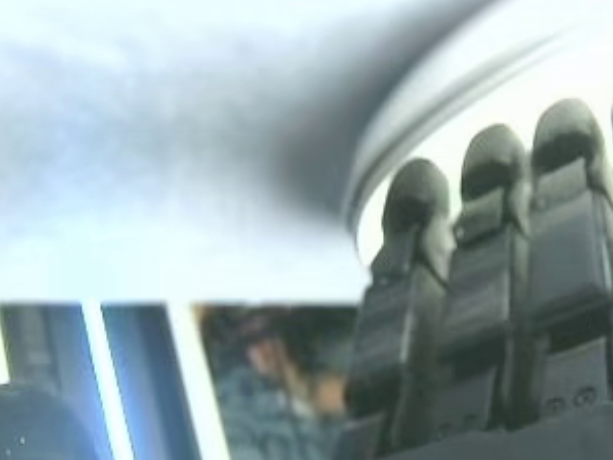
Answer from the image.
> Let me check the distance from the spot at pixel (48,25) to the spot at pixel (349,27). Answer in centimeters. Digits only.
7.7
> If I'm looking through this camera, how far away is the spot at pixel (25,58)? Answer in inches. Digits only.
6.9
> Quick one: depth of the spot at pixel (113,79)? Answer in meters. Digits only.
0.191
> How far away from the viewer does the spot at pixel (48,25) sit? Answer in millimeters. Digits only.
168
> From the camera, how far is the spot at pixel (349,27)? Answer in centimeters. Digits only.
19.3
